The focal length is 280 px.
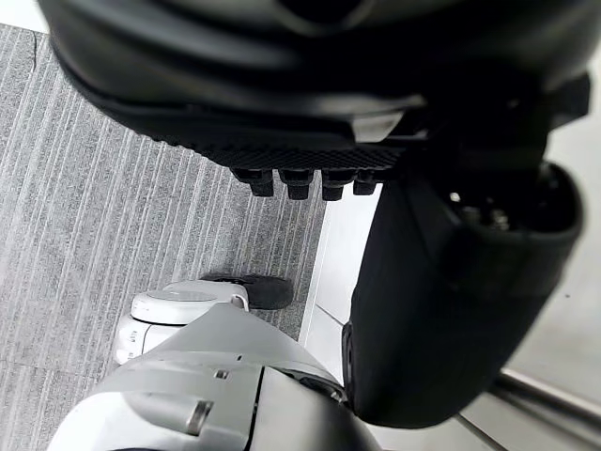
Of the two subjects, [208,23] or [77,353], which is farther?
[77,353]

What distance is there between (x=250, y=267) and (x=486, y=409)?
0.509 metres

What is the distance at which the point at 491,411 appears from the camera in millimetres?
119

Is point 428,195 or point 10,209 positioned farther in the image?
point 10,209

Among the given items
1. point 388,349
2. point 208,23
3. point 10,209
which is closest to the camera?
point 208,23

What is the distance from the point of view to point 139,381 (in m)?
0.077

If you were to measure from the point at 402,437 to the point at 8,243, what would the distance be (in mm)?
726

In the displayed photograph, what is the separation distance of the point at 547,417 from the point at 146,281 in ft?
2.020

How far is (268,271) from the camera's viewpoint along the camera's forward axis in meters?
0.591

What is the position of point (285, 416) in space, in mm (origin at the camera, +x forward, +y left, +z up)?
(77, 8, -48)

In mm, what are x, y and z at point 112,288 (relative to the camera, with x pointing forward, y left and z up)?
(544, 391, -94)

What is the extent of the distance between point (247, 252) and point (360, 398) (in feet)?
1.738

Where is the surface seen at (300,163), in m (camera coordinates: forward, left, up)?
(0.071, 0.004, 0.019)

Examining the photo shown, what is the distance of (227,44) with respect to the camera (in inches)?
1.66

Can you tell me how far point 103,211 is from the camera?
0.546 m

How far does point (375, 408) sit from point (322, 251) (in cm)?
47.6

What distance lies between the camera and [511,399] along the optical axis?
107 mm

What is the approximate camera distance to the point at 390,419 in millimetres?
75

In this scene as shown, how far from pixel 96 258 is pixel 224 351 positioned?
57.7cm

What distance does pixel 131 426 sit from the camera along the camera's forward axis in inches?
2.62

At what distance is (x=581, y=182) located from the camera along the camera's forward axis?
4.00 inches

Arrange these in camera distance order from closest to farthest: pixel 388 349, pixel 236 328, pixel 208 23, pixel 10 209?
pixel 208 23
pixel 388 349
pixel 236 328
pixel 10 209

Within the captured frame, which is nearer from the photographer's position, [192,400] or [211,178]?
[192,400]
